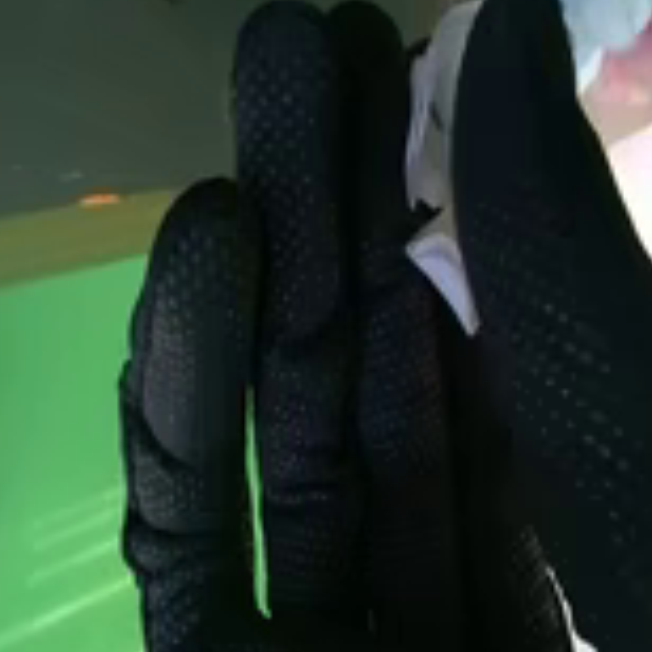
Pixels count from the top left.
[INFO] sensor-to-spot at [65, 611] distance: 1063 mm.
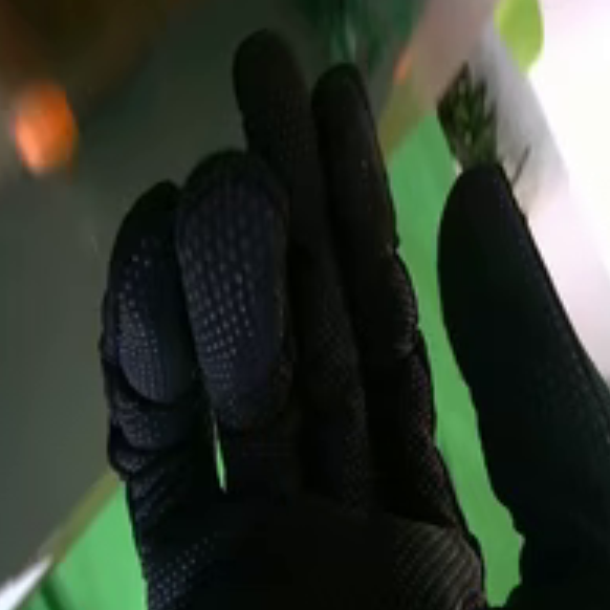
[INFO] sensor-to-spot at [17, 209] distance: 100 mm.
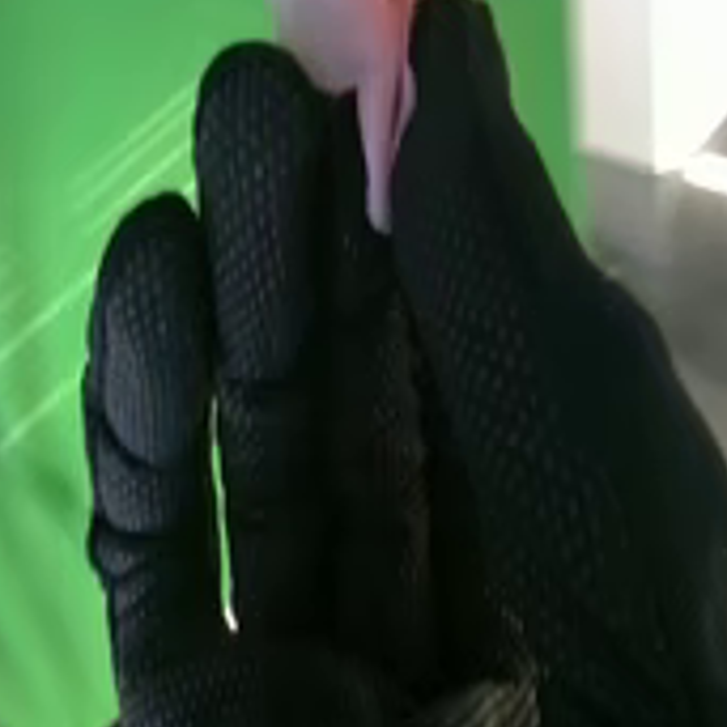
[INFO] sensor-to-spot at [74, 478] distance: 1093 mm.
